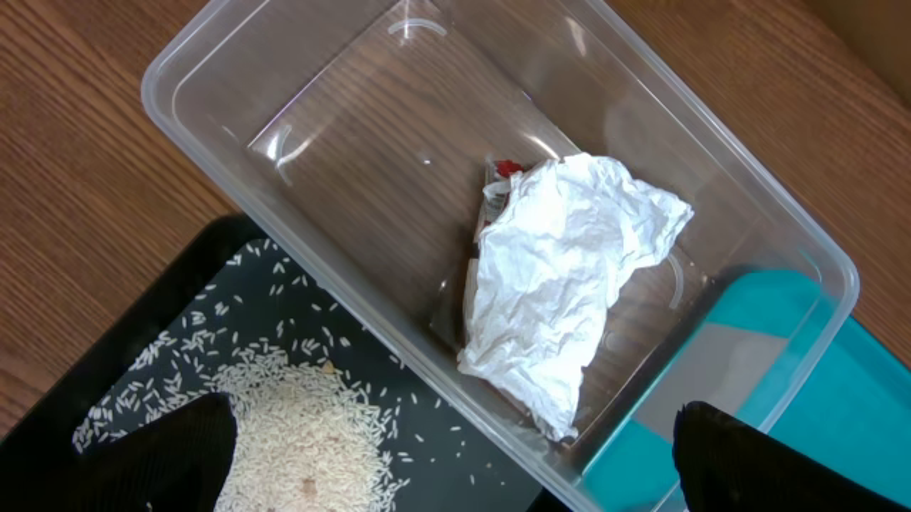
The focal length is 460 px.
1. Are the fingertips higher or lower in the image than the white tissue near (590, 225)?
The fingertips are lower in the image.
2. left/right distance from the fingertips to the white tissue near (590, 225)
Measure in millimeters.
Something like 80 mm to the right.
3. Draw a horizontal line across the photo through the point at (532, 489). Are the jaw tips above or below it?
In the photo, the jaw tips are above the point at (532, 489).
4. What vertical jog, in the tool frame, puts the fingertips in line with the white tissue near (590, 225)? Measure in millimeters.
Shift 32 mm down.
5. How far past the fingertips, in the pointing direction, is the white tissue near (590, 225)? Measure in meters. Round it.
About 0.19 m, forward only.
